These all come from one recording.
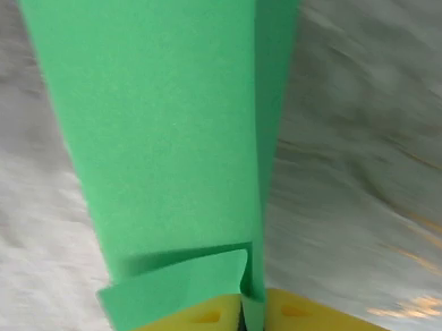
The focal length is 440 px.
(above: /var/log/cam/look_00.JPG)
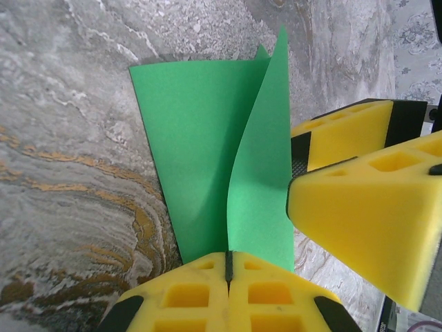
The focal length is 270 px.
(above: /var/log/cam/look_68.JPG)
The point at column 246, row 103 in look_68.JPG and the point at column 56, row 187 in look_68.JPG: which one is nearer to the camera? the point at column 56, row 187 in look_68.JPG
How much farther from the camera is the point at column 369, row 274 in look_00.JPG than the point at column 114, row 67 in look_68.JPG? 3 in
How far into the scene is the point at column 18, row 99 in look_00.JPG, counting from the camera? about 10 in
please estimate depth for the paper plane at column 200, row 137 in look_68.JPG about 4 in
